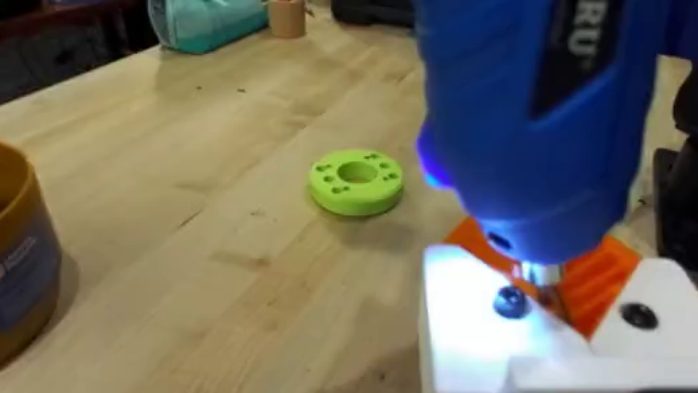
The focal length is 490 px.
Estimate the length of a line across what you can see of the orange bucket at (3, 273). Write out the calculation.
Actual span ≈ 12.5 cm
Opposite edges: (19, 151), (19, 351)
Span in the image = 351 - 151 = 200 px
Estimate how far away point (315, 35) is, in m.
0.816
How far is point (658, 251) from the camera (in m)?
0.426
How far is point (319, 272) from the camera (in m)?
0.379
